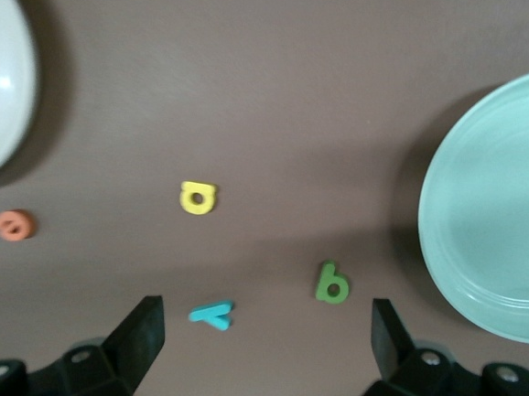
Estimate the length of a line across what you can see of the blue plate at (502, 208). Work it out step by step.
Real span: about 18.0 cm
Edge pixels: (501, 87), (501, 335)
Span in pixels = 335 - 87 = 248 px
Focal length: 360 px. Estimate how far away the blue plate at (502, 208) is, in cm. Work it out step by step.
Distance from the camera = focal length * real span / span in pixels = 360 * 18.0 / 248 = 26.1 cm
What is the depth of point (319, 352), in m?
0.298
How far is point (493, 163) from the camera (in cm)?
25.8
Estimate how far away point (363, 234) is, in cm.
27.8
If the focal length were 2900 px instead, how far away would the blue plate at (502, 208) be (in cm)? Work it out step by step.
Distance from the camera = focal length * real span / span in pixels = 2900 * 18.0 / 248 = 210.5 cm
